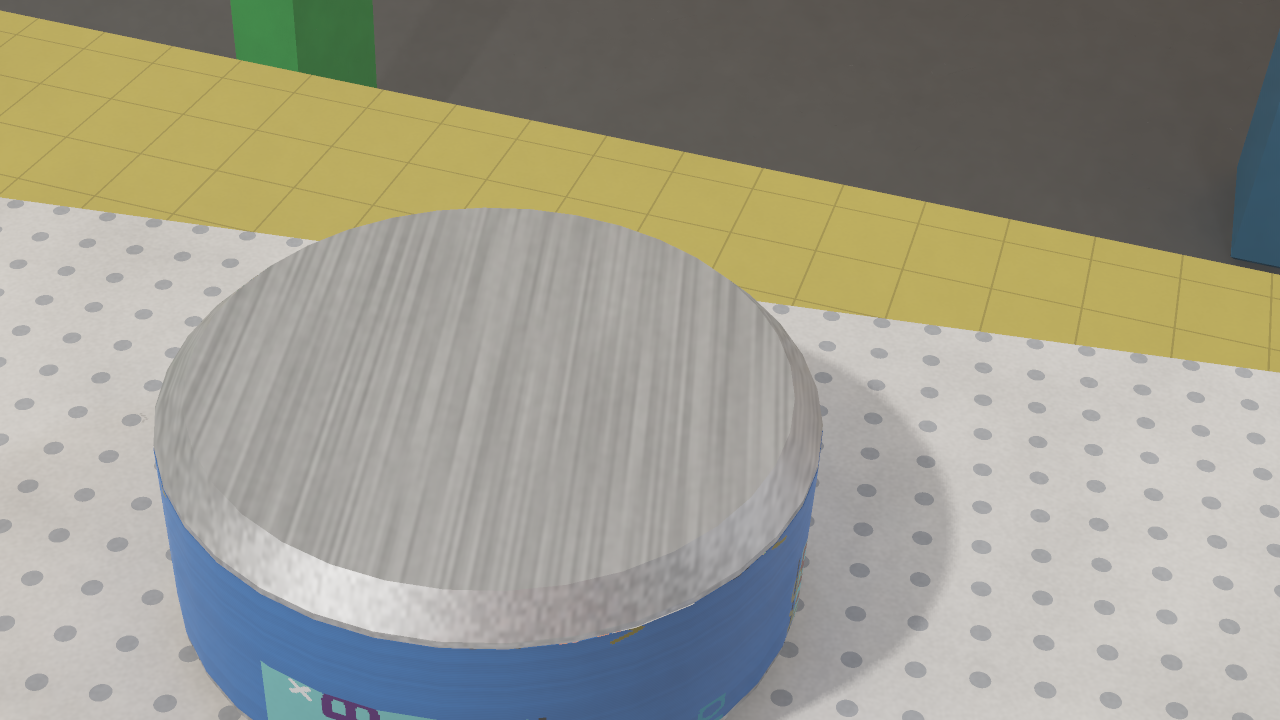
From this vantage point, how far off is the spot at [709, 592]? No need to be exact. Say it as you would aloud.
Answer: one hundred ninety-six millimetres
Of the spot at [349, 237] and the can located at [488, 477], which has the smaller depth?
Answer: the can located at [488, 477]
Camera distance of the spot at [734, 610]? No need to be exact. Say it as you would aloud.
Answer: two hundred two millimetres
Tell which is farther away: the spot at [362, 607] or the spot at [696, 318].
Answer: the spot at [696, 318]
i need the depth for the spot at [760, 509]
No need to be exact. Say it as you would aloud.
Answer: two hundred two millimetres
